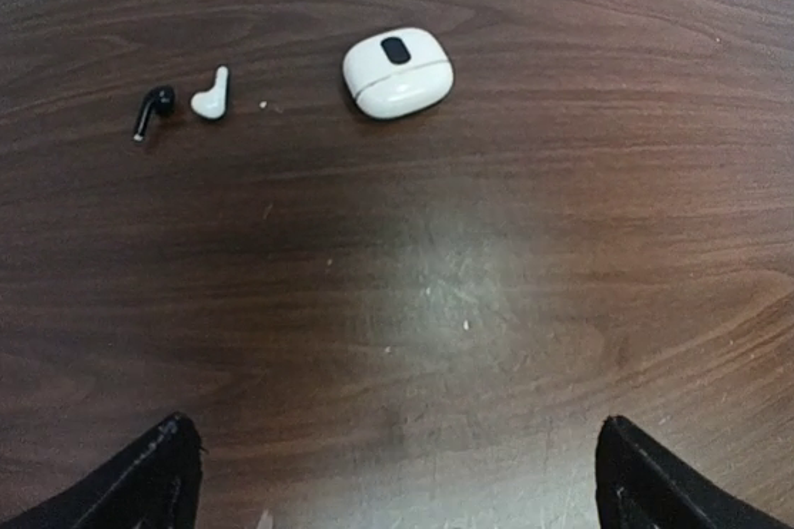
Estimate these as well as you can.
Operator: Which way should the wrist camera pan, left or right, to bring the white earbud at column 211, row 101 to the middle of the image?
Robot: Left.
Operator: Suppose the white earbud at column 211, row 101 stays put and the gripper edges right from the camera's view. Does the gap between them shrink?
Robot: No.
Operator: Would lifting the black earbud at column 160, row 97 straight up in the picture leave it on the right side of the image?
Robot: No.
